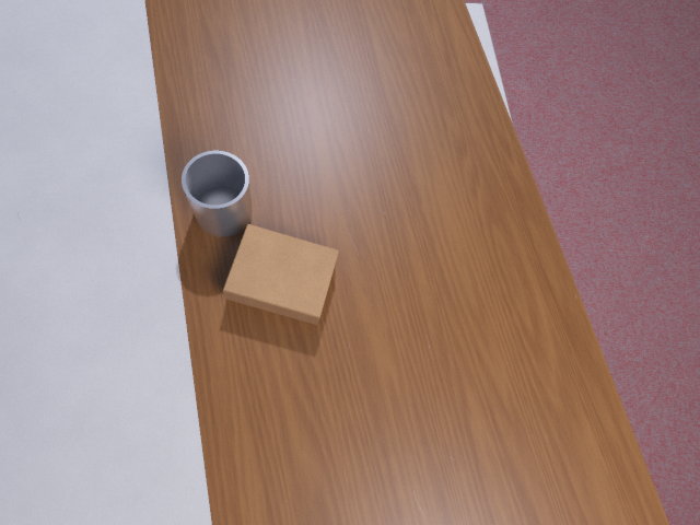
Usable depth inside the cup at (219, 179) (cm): 5.0
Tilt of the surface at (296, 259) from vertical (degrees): 90
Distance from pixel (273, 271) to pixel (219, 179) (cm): 9.6
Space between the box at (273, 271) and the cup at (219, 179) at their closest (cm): 0.8
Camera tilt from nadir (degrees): 21
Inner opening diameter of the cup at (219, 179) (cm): 4.3
